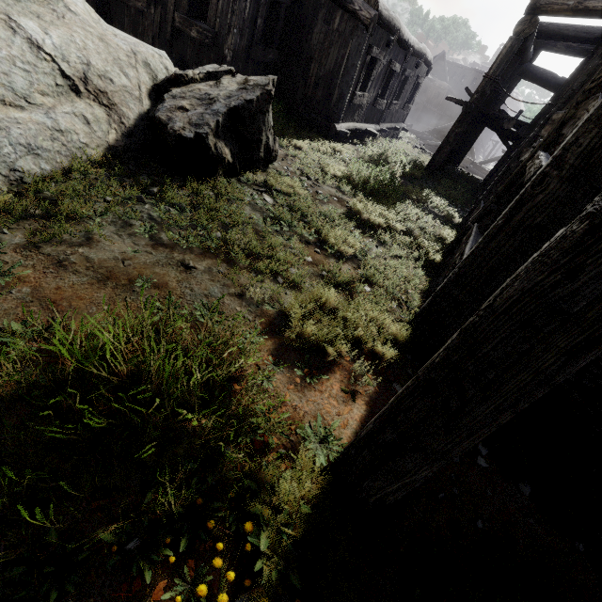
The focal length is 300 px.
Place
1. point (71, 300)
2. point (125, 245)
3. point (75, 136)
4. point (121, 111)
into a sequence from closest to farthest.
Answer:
point (71, 300), point (125, 245), point (75, 136), point (121, 111)

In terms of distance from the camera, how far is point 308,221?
4.79 metres

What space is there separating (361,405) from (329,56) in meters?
9.78

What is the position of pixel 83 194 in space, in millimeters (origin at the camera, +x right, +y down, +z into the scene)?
(-2467, -1210, 3410)

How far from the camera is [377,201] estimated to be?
252 inches

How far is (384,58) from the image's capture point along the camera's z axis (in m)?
9.80

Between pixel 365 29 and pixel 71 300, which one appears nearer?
pixel 71 300

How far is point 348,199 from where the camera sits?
6.06m

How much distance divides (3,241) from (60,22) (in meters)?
3.33

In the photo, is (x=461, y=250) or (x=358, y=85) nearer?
(x=461, y=250)

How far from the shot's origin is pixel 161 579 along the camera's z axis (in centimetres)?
146

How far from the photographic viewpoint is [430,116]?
47312 millimetres

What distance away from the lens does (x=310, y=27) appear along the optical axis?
8469 mm

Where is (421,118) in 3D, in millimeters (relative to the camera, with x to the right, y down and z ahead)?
(18936, -28515, 47156)

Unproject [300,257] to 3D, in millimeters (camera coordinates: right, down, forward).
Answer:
(-6, -583, 4012)

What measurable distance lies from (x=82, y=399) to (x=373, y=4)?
418 inches

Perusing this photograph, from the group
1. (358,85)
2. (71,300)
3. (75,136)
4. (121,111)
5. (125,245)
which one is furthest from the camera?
(358,85)

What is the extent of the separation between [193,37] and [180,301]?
8507mm

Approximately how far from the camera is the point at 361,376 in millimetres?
2865

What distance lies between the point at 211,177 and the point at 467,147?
659 inches

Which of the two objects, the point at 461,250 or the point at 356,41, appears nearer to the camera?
the point at 461,250

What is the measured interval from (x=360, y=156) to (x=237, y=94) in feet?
20.4

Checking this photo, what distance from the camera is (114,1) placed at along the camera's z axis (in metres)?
8.40
